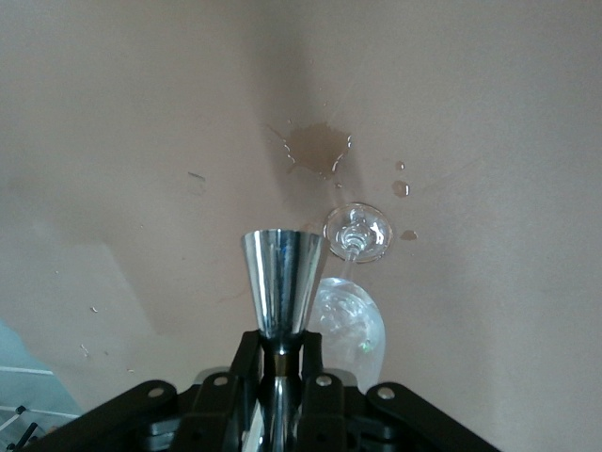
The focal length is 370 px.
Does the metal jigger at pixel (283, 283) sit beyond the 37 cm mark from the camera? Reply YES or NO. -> NO
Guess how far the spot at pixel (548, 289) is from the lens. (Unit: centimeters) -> about 34 cm
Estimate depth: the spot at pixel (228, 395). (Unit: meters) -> about 0.11 m
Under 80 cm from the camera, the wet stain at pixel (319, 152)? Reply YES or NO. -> YES
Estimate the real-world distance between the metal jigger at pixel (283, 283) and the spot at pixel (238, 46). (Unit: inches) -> about 9 in
